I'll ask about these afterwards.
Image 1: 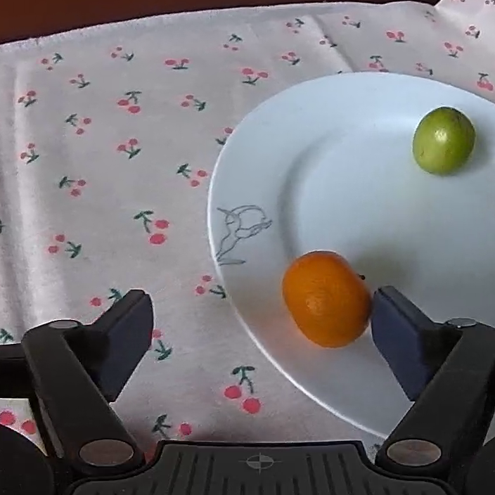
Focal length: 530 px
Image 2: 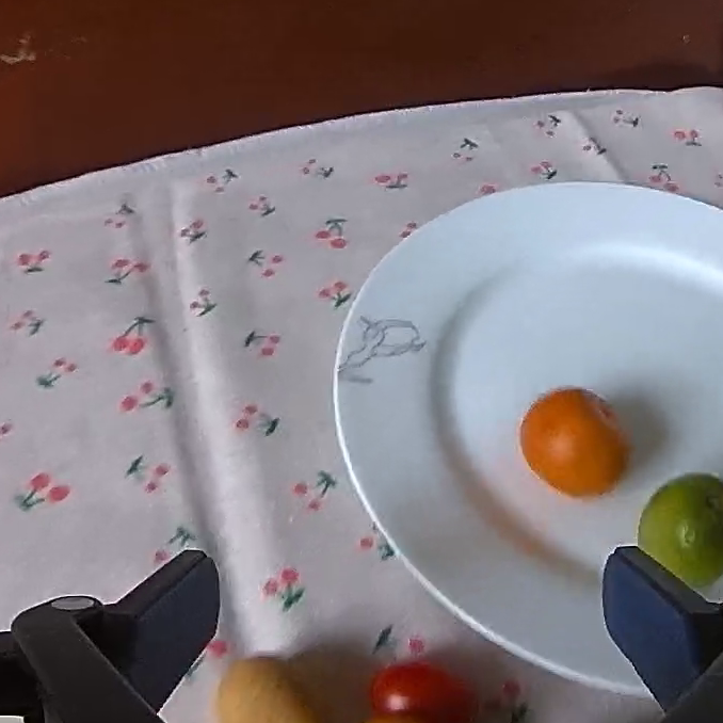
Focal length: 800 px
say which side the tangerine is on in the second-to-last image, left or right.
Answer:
right
